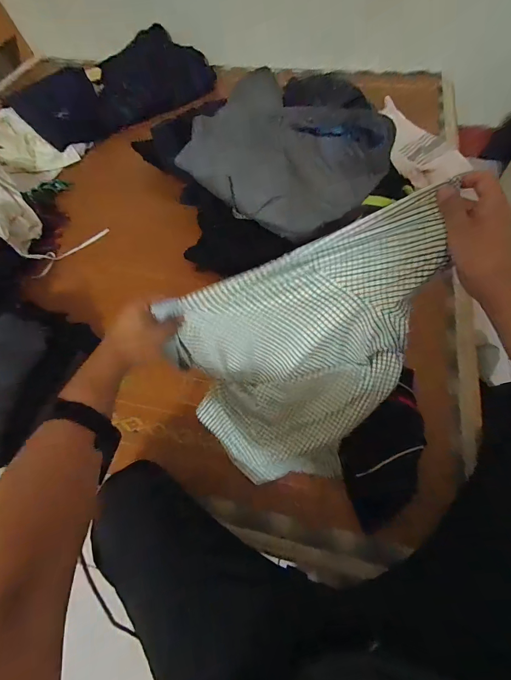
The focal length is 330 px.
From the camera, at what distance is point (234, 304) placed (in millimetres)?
492

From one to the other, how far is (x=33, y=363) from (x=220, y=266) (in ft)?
1.589

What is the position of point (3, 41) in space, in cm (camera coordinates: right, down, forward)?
(-113.4, -134.6, 148.6)

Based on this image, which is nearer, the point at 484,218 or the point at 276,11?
the point at 484,218

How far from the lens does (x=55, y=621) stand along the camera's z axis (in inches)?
9.84

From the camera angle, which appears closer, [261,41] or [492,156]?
[492,156]

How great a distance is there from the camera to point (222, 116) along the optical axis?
2.332ft

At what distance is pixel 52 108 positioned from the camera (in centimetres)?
120.0

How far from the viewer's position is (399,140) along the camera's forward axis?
113.2 cm

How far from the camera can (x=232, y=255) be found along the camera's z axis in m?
0.899

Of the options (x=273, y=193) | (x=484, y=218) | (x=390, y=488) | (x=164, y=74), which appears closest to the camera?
(x=484, y=218)

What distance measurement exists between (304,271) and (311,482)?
1.331ft

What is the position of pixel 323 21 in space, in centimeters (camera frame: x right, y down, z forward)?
(31.7, -148.2, 153.1)

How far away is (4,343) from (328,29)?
190.7 cm

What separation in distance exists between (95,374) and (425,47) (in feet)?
6.210

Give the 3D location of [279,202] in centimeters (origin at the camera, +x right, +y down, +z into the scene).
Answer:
(6.2, -34.8, 83.3)

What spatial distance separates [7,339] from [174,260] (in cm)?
41.7

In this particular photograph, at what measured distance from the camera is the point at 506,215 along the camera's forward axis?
0.366m

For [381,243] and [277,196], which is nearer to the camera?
[381,243]

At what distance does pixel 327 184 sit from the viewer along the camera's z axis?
852 millimetres

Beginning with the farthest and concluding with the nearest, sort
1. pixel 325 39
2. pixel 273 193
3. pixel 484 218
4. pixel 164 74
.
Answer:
1. pixel 325 39
2. pixel 164 74
3. pixel 273 193
4. pixel 484 218

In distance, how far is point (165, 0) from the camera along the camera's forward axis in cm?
161.7

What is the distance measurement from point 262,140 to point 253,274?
1.525ft
